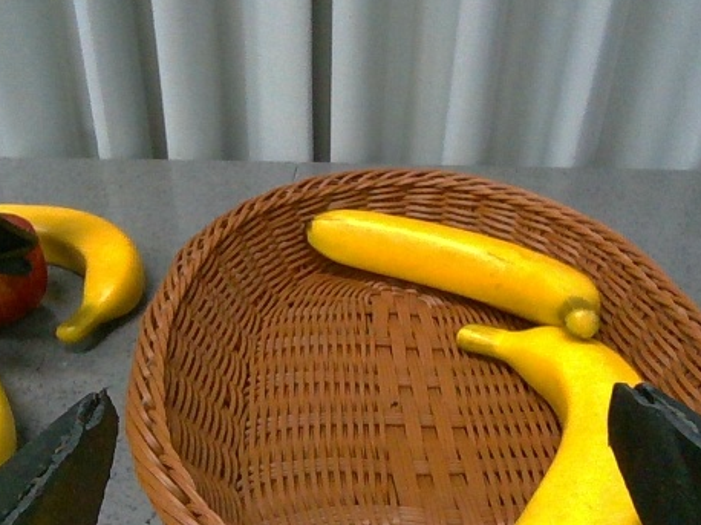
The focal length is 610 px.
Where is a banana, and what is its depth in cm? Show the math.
Location: (519, 280)
Edges: (314, 218), (599, 306)
Apparent size = √((599 - 314)² + (306 - 218)²) = 298 px
Real size ≈ 17.7 cm
Depth = focal length × real size / apparent size = 610 × 17.7 / 298 = 36.2 cm
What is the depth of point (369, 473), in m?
0.277
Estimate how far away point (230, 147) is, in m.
0.677
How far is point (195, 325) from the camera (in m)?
0.312
